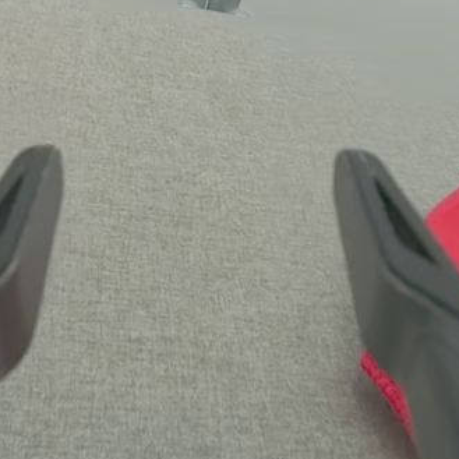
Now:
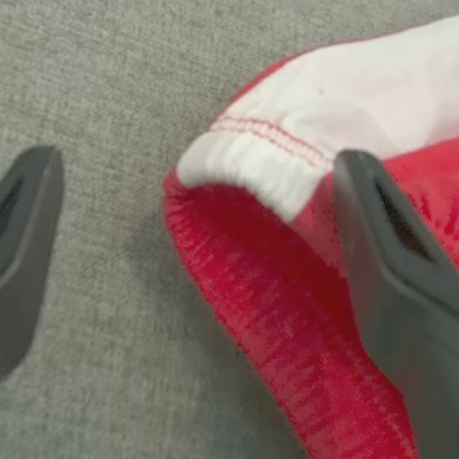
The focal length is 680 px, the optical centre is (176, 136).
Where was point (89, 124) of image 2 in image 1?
[106, 249]
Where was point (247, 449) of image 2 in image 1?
[225, 391]
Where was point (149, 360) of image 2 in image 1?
[161, 354]
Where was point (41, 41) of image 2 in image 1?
[72, 215]
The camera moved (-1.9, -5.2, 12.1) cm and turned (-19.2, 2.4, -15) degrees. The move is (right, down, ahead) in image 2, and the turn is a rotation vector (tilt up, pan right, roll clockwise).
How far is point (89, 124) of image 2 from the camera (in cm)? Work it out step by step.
Match in image 1: (106, 249)
Lens distortion: small
Corrected for the turn = (106, 249) rotated by (19.2, -2.4, 15) degrees = (80, -5)
Shift in y = -5 - 124 = -129 px
Pixels from centre = -5 - 136 = -141 px
Depth = (focal length · move down - pixels from centre · move ahead) / shift = (680 · (-5.2) - (-141) · 12.1) / (-129) = (-3536 - (-1706.1)) / (-129) = -1829.9 / (-129) = 14.2 cm
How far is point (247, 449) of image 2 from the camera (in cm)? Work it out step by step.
Match in image 1: (225, 391)
Lens distortion: small
Corrected for the turn = (225, 391) rotated by (19.2, -2.4, 15) degrees = (160, 154)
Shift in y = 154 - 449 = -295 px
Pixels from centre = 154 - 136 = 18 px
Depth = (focal length · move down - pixels from centre · move ahead) / shift = (680 · (-5.2) - 18 · 12.1) / (-295) = (-3536 - 217.8) / (-295) = -3753.8 / (-295) = 12.7 cm
